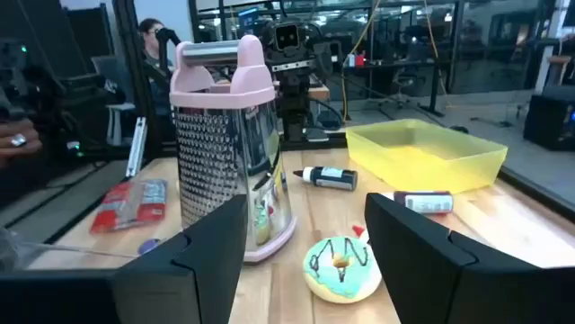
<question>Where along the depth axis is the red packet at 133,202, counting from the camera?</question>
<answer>around 0.494 metres</answer>
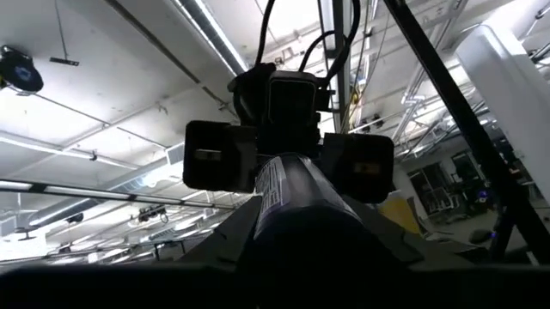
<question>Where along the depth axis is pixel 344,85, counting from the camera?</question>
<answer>around 2.915 metres</answer>
